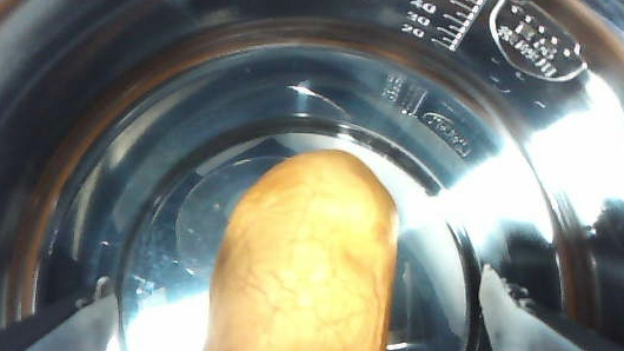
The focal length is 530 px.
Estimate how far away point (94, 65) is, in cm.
13.5
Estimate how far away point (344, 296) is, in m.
0.128
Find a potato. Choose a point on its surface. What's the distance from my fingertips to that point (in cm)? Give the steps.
Where the fingertips would meet: at (303, 294), depth ~ 13.4 cm
Potato: at (300, 305), depth ~ 12.7 cm
Ahead = object depth - fingertip depth = 12.7 - 13.4 = -0.7 cm
Right of the fingertips ~ -0.1 cm
Down from the fingertips ~ 0.1 cm
Distance = sqrt(ahead**2 + right**2 + down**2) = sqrt((-0.7)**2 + (-0.1)**2 + 0.1**2) = 0.7 cm
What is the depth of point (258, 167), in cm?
18.8
